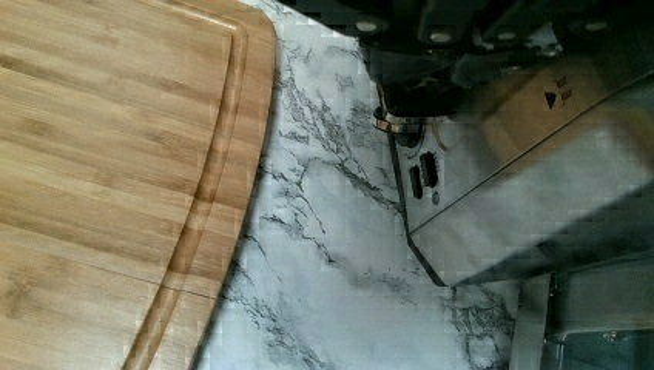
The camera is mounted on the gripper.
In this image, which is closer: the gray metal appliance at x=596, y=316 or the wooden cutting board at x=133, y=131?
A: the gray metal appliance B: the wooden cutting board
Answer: A: the gray metal appliance
